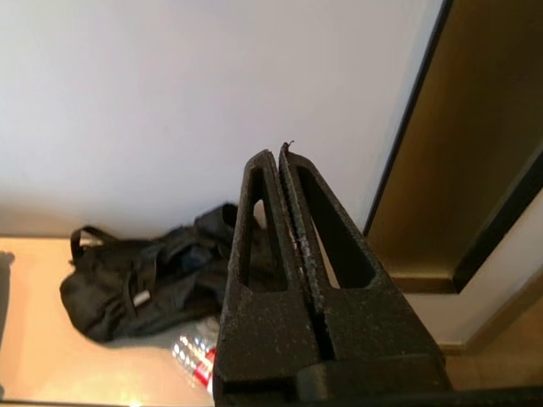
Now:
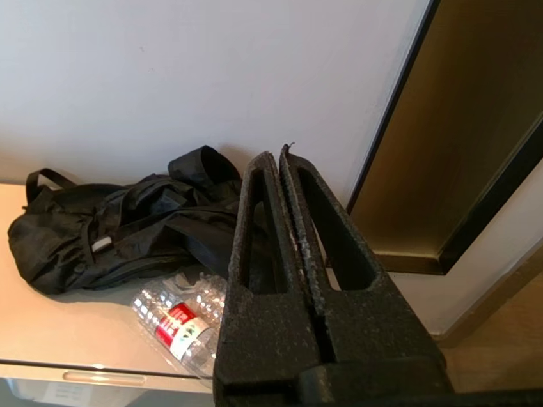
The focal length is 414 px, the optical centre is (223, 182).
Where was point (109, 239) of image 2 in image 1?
[147, 293]
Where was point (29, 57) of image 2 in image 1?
[69, 142]
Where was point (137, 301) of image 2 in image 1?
[175, 347]
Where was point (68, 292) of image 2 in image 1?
[115, 340]
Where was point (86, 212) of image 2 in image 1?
[125, 266]
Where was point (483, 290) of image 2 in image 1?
[498, 304]
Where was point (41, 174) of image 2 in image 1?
[83, 230]
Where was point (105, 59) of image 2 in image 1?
[135, 140]
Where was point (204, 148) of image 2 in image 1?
[226, 206]
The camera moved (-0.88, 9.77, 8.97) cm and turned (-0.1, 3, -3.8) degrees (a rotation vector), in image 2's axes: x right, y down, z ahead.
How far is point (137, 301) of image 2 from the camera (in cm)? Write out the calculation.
Same point in image 1: (175, 347)
Lens distortion: small
With the camera's turn undone = (175, 347) rotated by (0.1, -3, 3.8) degrees = (142, 343)
Shift in y = 343 − 301 = 42 px
Pixels from centre = 343 − 182 = 161 px
Depth = (focal length × move down − pixels from centre × move ahead) / shift = (414 × 9.77 − 161 × 8.97) / 42 = (4044.78 − 1444.17) / 42 = 2600.61 / 42 = 61.9 cm
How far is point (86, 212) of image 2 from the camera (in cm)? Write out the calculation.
Same point in image 1: (125, 266)
Lens distortion: small
With the camera's turn undone = (125, 266) rotated by (0.1, -3, 3.8) degrees = (96, 259)
Shift in y = 259 − 212 = 47 px
Pixels from centre = 259 − 182 = 77 px
Depth = (focal length × move down − pixels from centre × move ahead) / shift = (414 × 9.77 − 77 × 8.97) / 47 = (4044.78 − 690.69) / 47 = 3354.09 / 47 = 71.4 cm
